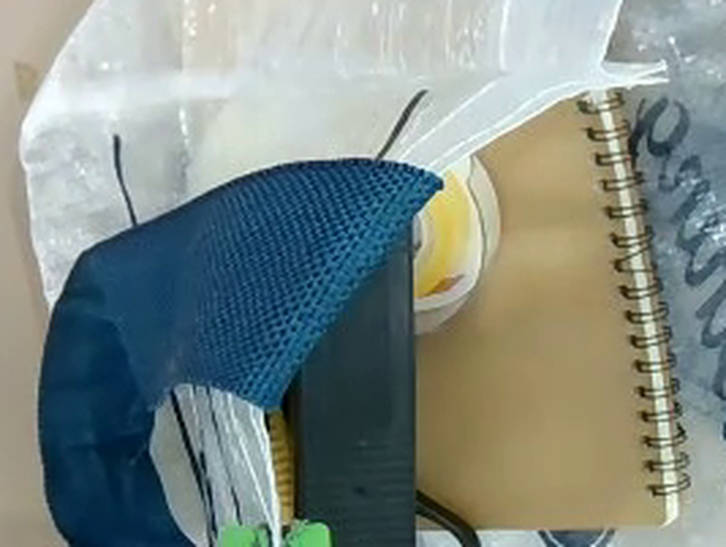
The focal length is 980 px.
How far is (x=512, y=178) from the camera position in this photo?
0.242 meters

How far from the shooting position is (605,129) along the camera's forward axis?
0.227m

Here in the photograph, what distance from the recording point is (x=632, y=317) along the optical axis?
0.233 m

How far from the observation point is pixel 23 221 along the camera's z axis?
1.040ft

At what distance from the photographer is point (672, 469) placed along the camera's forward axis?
0.764 feet

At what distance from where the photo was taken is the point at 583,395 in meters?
0.242

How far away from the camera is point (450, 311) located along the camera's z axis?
0.252 metres

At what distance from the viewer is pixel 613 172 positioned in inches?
8.94
